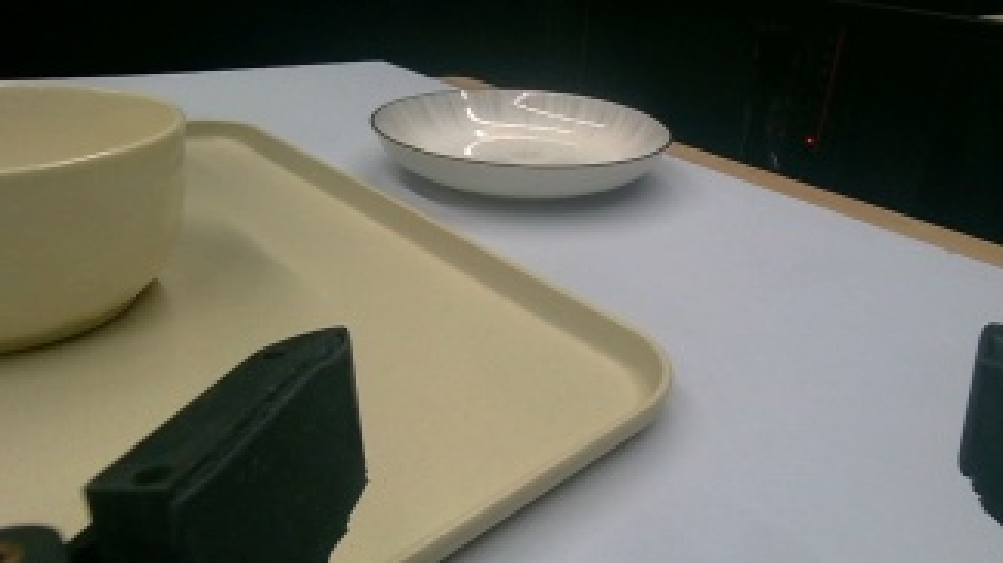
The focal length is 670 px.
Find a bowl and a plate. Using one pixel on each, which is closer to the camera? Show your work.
Bowl: pixel (38, 202), depth ~ 18.3 cm
Plate: pixel (518, 134), depth ~ 46.2 cm
Compare the depths: 18.3 < 46.2
Closer: bowl
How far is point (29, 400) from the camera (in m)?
0.196
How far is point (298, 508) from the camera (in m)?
0.072
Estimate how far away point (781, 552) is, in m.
0.172
